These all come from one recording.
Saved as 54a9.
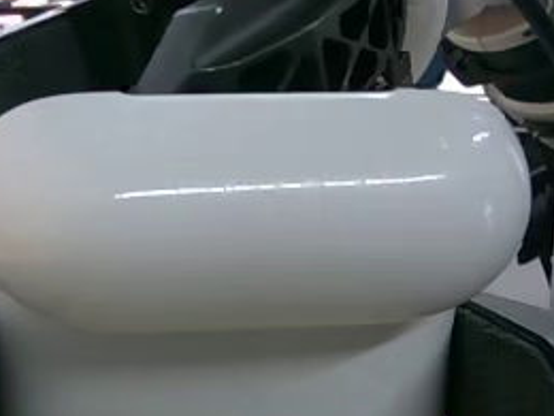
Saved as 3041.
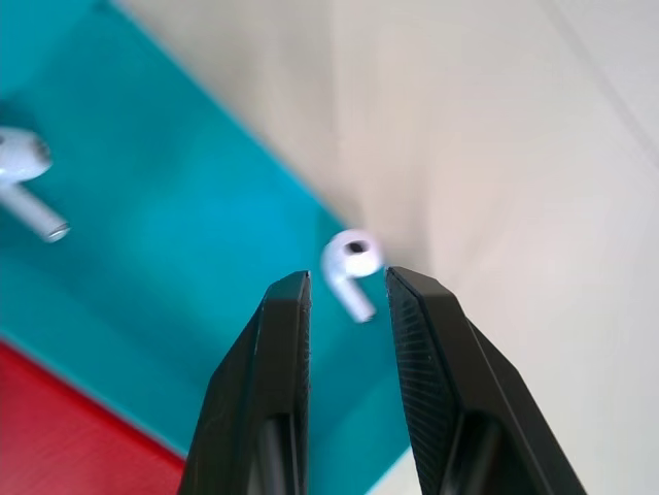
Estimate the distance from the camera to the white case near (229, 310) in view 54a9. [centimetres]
The white case near (229, 310) in view 54a9 sits about 7.9 centimetres away.
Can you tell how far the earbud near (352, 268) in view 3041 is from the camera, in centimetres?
Roughly 13.8 centimetres from the viewpoint.
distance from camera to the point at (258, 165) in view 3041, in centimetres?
About 13.9 centimetres.
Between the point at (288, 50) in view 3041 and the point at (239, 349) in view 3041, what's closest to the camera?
Going with the point at (239, 349) in view 3041.
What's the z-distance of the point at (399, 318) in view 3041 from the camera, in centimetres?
Looks like 8.8 centimetres.
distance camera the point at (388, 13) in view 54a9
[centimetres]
Somewhere near 15.6 centimetres.
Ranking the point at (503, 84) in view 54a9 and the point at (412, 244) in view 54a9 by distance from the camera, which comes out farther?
The point at (503, 84) in view 54a9 lies farther out.
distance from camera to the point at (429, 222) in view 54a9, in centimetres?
About 8.0 centimetres.
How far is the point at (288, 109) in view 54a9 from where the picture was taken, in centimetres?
Estimated at 8.5 centimetres.
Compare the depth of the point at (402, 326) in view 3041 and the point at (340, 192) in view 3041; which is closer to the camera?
I'd say the point at (402, 326) in view 3041.
